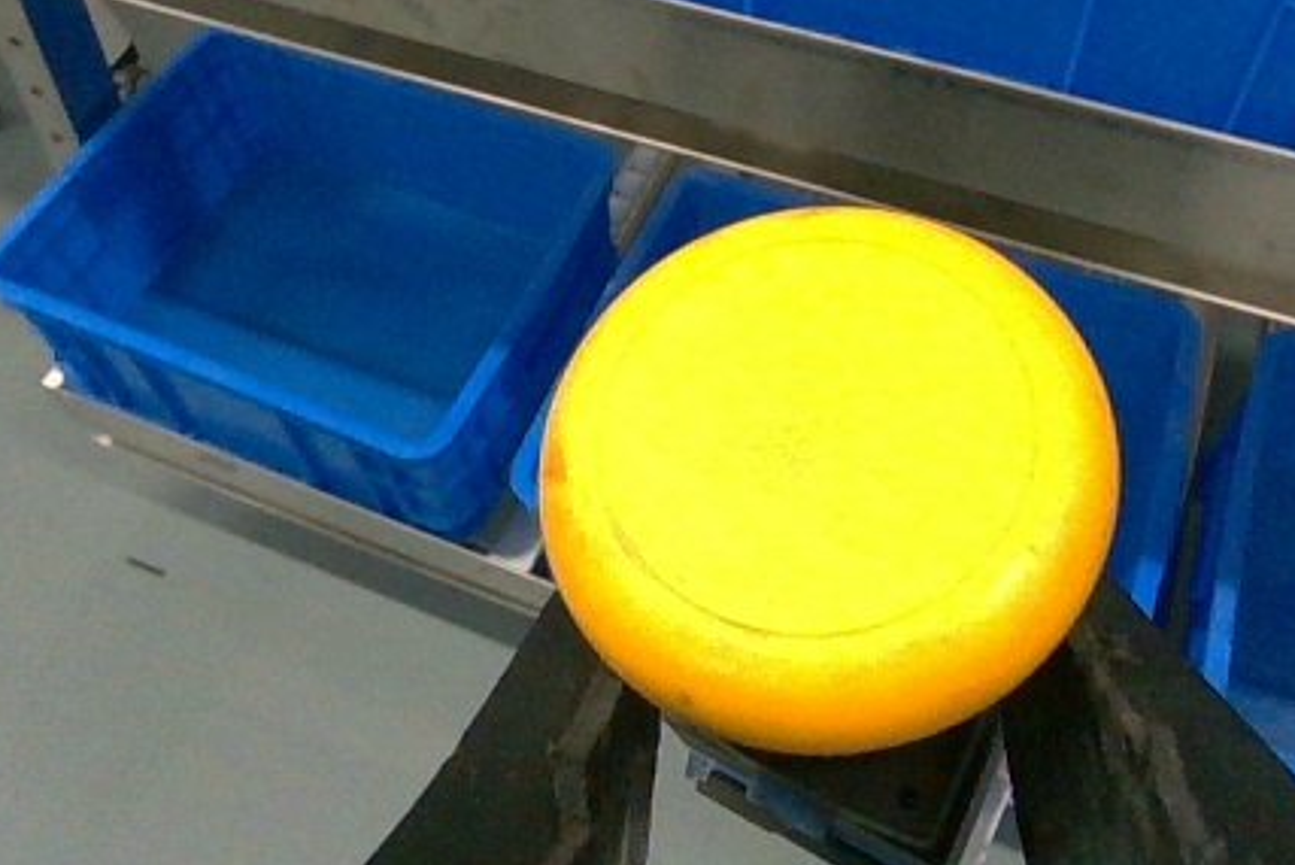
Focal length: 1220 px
Operator: Planning a pinch grasp: is the yellow button at [832, 459] narrower than the 2 cm finger gap?
Robot: No.
Operator: How far is the yellow button at [832, 459] from where the picture was taken? Tell me briefly.
Robot: The yellow button at [832, 459] appears at a camera distance of 7.5 cm.
